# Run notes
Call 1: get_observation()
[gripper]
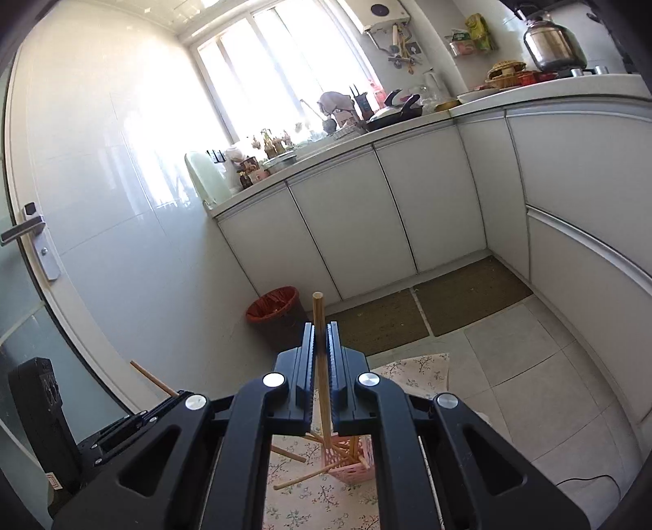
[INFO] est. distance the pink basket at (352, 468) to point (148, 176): 107.5 cm
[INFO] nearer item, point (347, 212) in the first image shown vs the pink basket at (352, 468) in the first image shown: the pink basket at (352, 468) in the first image shown
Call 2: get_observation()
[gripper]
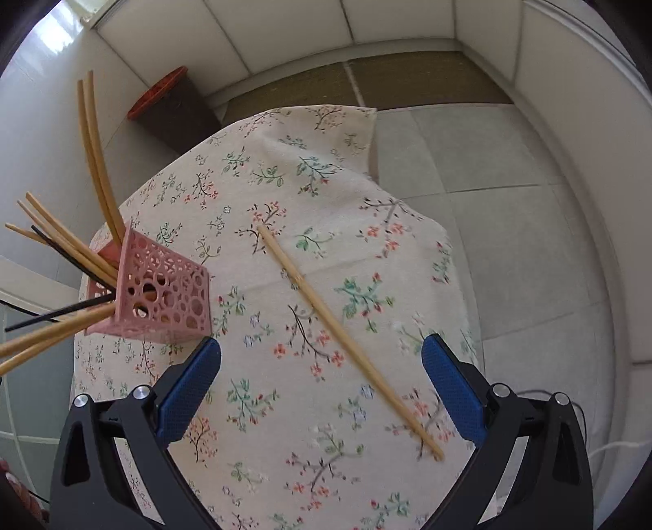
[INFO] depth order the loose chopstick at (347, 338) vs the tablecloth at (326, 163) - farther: the tablecloth
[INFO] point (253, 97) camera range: 78.2 cm
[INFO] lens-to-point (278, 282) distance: 19.9 cm
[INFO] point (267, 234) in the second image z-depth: 21.7 cm
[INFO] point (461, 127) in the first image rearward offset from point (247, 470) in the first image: 77.3 cm
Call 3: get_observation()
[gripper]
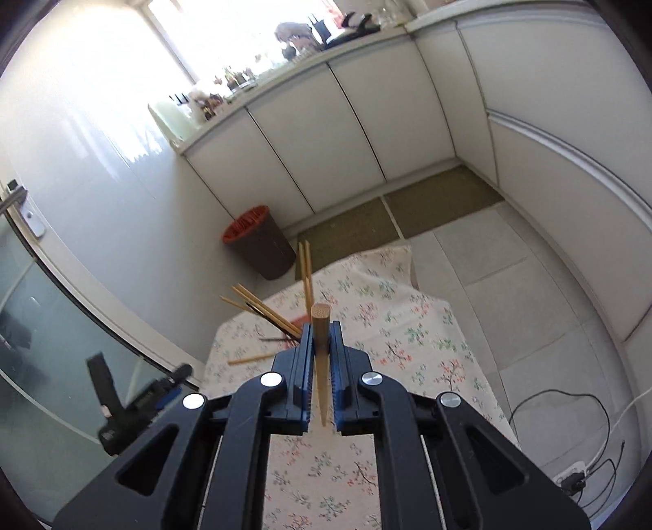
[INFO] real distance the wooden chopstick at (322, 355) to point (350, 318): 40.3 cm
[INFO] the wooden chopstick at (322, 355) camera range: 12.1 cm
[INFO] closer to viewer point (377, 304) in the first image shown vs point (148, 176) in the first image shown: point (148, 176) in the first image shown
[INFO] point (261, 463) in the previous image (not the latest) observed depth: 15.4 cm
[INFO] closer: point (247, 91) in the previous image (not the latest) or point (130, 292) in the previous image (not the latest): point (130, 292) in the previous image (not the latest)
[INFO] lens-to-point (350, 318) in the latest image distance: 51.5 cm
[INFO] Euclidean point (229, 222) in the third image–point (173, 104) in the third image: 79.8 cm
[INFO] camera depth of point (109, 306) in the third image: 42.8 cm
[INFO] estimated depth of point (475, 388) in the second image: 6.5 cm
